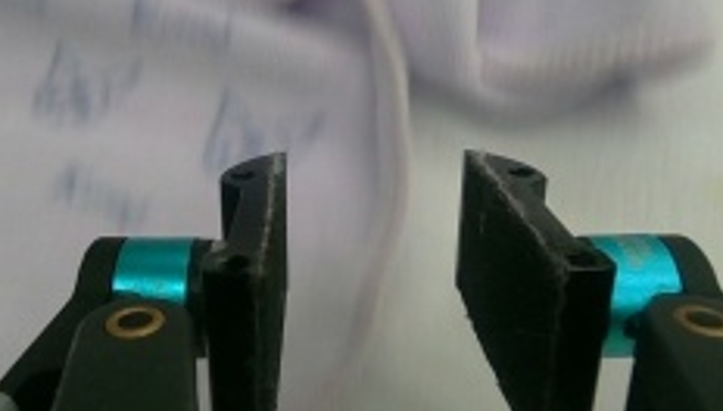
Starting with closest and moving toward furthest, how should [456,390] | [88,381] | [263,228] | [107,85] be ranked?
[88,381] → [263,228] → [456,390] → [107,85]

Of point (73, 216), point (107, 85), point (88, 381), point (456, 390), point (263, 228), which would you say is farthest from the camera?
point (107, 85)

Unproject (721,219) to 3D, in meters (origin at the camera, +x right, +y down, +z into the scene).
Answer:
(0.079, 0.003, 0.156)

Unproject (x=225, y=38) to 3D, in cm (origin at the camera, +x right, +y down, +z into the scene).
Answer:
(-3.9, -4.8, 19.0)

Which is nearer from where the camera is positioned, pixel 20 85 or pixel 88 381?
pixel 88 381

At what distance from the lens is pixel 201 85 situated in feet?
0.593

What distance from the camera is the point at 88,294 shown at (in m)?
0.075

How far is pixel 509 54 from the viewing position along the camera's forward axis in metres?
0.185

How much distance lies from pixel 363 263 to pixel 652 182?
70mm

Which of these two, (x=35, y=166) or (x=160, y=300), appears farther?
(x=35, y=166)

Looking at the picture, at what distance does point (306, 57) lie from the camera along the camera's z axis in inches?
7.32

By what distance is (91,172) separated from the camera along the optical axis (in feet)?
0.538

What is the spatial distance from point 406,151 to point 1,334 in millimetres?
101

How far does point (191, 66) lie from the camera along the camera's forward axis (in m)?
0.185

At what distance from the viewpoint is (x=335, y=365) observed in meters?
0.137

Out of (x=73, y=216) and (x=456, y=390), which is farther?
(x=73, y=216)

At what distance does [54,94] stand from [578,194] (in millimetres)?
138

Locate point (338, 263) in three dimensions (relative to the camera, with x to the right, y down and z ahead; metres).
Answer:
(-0.005, 0.013, 0.150)

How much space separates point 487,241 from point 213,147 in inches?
3.67

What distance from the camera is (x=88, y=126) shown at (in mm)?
173

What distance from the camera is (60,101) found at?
0.583ft

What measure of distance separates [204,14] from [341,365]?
0.115 meters

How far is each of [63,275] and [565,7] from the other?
146mm
